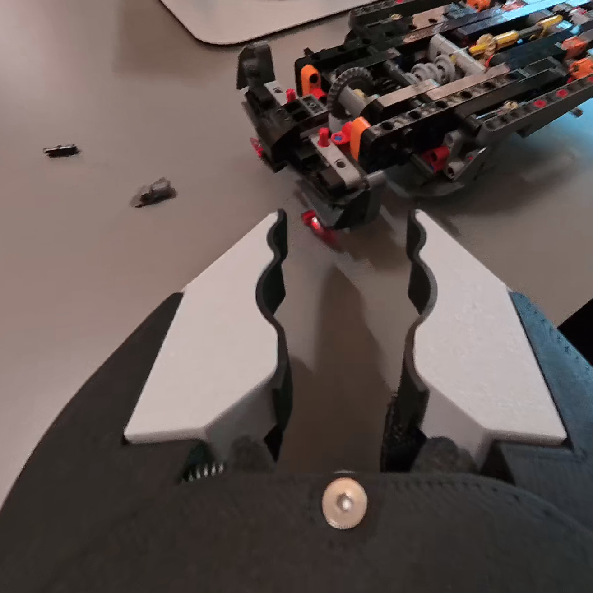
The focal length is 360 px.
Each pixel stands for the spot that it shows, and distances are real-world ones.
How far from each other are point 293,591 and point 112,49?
0.358 metres

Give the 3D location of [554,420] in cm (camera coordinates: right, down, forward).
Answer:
(4.5, 2.1, 6.1)

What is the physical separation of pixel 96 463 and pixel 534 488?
6.7cm

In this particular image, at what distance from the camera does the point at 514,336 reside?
0.245 ft

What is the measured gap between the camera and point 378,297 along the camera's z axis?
177mm

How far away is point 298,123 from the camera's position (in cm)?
16.2

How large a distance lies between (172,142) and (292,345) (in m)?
0.156

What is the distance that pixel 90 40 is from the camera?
0.291m

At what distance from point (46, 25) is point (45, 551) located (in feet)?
1.293

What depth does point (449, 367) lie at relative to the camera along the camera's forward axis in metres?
0.071

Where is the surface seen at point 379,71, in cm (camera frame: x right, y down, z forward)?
(4.6, -12.2, 17.8)

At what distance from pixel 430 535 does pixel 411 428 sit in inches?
4.27

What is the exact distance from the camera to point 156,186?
0.691 feet

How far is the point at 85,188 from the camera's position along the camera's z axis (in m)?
0.221

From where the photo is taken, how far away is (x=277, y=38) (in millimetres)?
282

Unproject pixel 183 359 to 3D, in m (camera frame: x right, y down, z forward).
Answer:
(-0.022, 0.012, 0.080)

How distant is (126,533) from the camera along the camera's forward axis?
54 mm

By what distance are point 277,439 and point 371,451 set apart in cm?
3.7
